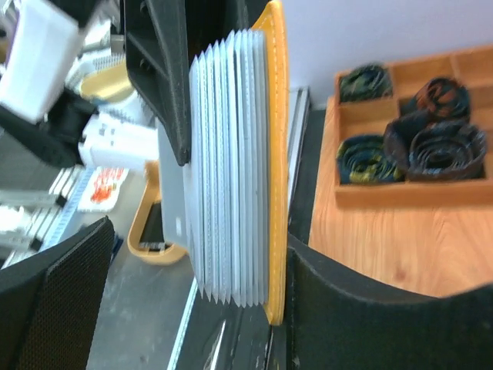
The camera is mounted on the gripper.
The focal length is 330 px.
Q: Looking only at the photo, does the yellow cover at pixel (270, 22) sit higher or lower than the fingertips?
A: Higher.
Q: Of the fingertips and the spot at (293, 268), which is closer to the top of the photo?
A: The fingertips.
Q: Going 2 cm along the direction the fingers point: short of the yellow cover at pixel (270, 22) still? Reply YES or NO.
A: YES.
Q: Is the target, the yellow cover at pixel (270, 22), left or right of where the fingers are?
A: Right.
